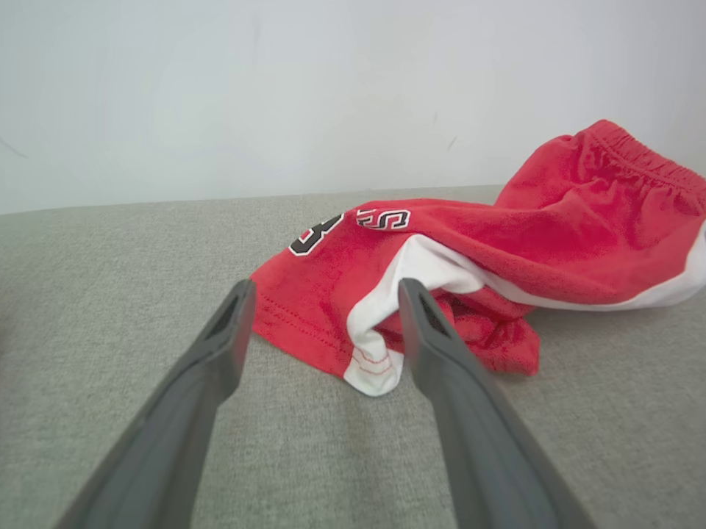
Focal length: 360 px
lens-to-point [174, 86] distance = 39.3 centimetres
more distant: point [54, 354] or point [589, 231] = Point [589, 231]
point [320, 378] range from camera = 15.6 centimetres
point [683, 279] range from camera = 17.7 centimetres
